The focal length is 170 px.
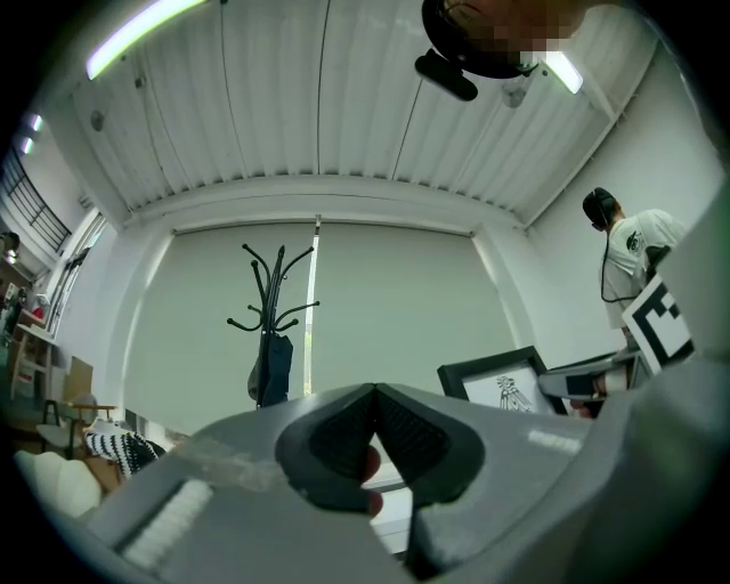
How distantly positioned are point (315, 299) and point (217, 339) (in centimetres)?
75.2

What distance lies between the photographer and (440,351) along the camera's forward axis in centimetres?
113.1

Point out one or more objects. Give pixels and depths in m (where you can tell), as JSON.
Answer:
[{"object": "long light strip", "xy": [143, 31]}, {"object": "black coat stand", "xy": [270, 319], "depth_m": 0.555}, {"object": "blind", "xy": [399, 308], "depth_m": 1.235}, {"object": "white ribbed ceiling", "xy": [342, 114]}]

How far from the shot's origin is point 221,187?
120.7 centimetres

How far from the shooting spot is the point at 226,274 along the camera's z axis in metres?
1.146

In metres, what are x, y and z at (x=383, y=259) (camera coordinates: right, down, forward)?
(0.132, -0.318, 1.412)

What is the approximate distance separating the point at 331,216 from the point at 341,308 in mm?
900

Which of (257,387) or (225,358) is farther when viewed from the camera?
(225,358)

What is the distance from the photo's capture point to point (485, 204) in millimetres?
1681

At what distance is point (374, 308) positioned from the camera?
120.7 cm

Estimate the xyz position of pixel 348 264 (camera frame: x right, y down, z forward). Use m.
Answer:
(-0.156, -0.265, 1.341)

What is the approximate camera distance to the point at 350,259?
1.362 meters

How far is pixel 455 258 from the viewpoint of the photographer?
1.564m

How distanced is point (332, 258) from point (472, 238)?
159.8cm

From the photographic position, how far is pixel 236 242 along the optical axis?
128.7cm

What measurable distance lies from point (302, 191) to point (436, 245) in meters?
1.363

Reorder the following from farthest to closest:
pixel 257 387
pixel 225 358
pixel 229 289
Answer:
pixel 229 289 > pixel 225 358 > pixel 257 387

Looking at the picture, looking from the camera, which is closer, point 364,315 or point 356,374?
point 356,374
